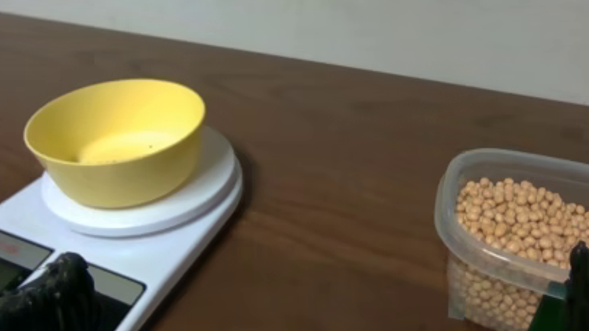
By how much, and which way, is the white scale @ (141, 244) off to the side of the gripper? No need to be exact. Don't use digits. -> Left five inches
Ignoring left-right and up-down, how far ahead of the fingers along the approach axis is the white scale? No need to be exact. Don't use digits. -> Seven inches
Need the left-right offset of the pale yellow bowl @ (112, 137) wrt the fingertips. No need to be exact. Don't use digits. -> Left seven inches
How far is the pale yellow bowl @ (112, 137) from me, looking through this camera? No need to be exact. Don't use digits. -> Fifteen inches
